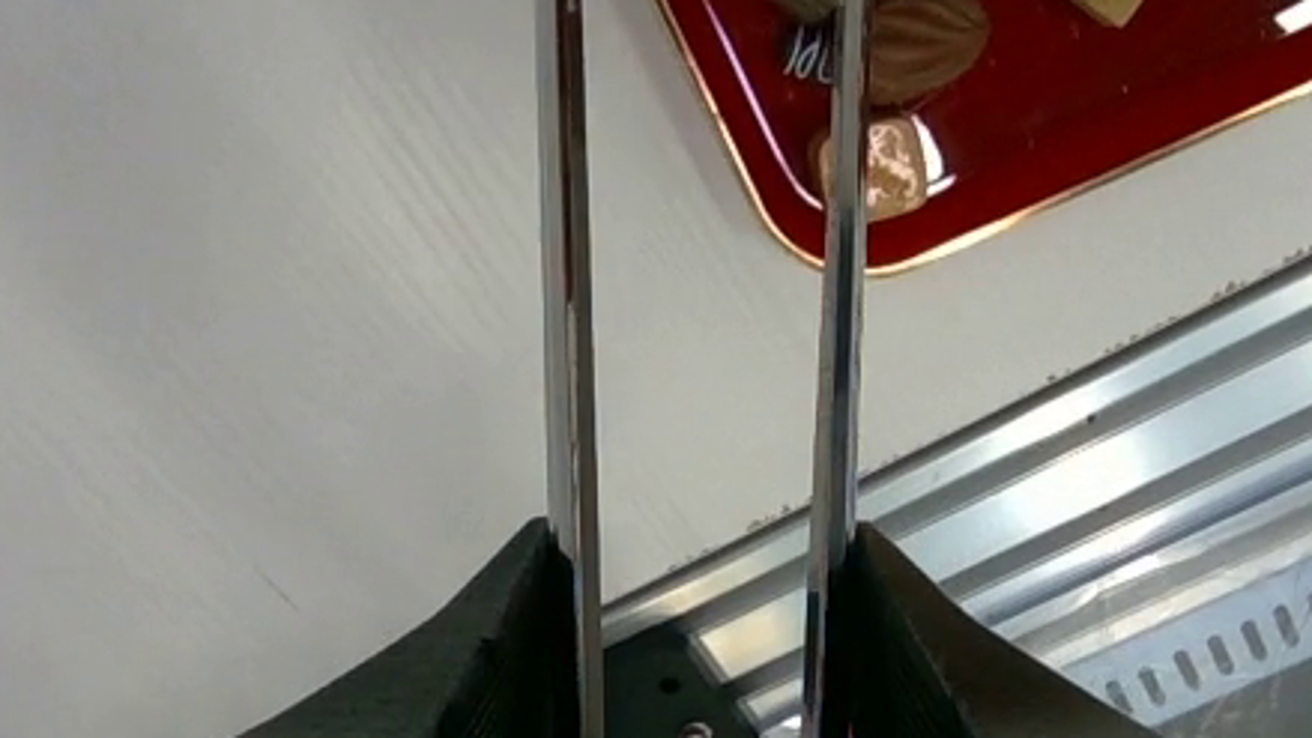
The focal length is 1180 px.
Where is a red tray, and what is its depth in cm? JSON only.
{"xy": [1071, 103], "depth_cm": 27.8}
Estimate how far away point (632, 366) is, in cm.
31.0
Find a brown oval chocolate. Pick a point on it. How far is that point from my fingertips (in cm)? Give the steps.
Where the fingertips would meet: pixel (699, 550), depth ~ 14.9 cm
Brown oval chocolate: pixel (933, 28), depth ~ 25.3 cm
Forward = object depth - fingertip depth = 25.3 - 14.9 = 10.4 cm
Right of the fingertips ~ 4.8 cm
Down from the fingertips ~ -10.0 cm
Distance = sqrt(forward**2 + right**2 + down**2) = sqrt(10.4**2 + 4.8**2 + (-10.0)**2) = 15.2 cm
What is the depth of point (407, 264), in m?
0.29
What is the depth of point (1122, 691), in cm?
36.6
